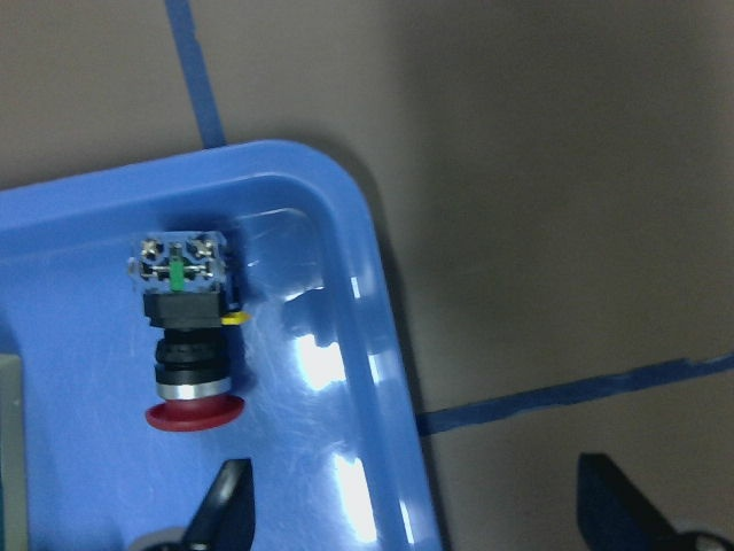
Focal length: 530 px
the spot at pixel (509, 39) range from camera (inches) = 8.5
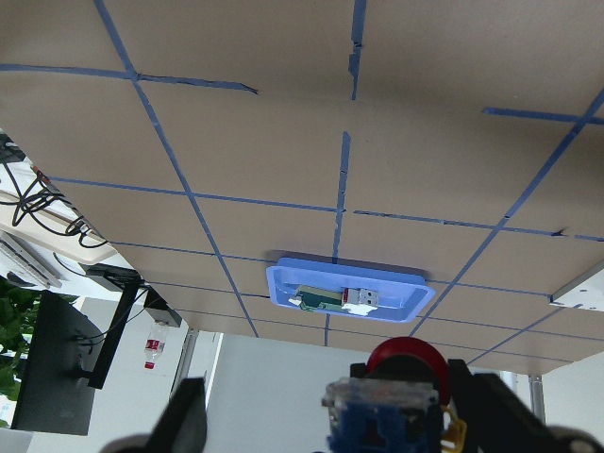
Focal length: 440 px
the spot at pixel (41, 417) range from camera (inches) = 41.0
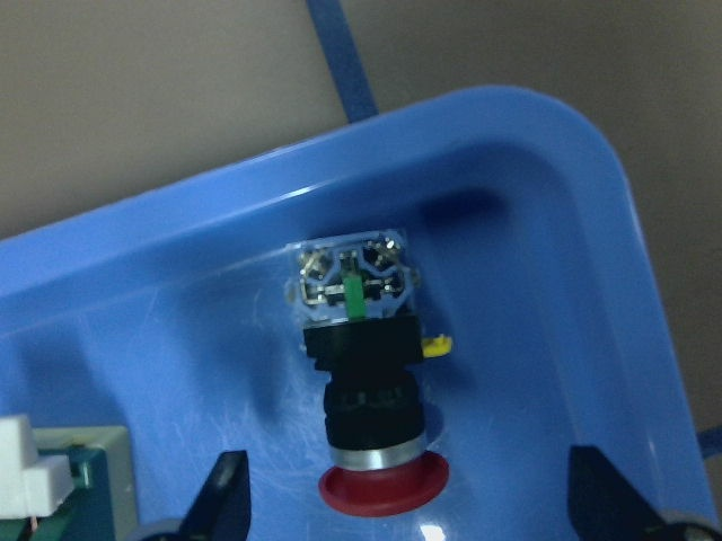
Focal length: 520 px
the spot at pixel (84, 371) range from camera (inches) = 6.9
